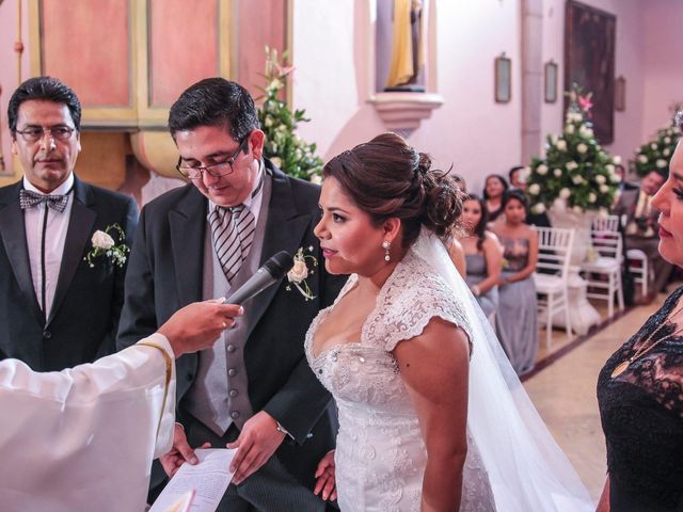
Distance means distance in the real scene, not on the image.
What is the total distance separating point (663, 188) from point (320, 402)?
1.07m

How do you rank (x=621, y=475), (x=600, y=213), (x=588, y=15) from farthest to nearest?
(x=588, y=15) > (x=600, y=213) > (x=621, y=475)

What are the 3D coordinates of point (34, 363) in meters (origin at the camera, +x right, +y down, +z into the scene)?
(-1.04, 0.36, 2.67)

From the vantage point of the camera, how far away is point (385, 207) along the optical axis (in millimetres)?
1822

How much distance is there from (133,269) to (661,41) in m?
13.6

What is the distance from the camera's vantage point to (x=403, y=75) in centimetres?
655

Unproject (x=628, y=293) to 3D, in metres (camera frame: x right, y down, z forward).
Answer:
(3.17, 0.42, 8.71)

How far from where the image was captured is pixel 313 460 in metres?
2.25

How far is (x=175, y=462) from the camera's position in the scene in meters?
2.13

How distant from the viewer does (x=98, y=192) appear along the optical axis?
2916 millimetres

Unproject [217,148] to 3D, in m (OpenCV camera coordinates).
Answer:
(-0.34, -0.29, 2.16)

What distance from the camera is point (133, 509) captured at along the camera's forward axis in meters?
1.64

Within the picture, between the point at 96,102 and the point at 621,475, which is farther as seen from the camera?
the point at 96,102

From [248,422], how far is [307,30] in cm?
429

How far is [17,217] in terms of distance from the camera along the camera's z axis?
2.75 m

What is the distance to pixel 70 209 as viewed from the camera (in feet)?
9.21

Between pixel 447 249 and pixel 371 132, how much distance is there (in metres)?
4.63

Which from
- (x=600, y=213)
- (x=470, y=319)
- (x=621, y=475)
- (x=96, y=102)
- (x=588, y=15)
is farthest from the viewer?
(x=588, y=15)

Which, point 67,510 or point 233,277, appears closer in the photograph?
point 67,510

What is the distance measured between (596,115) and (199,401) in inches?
417

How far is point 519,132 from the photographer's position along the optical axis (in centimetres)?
924

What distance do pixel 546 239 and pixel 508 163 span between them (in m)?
1.58
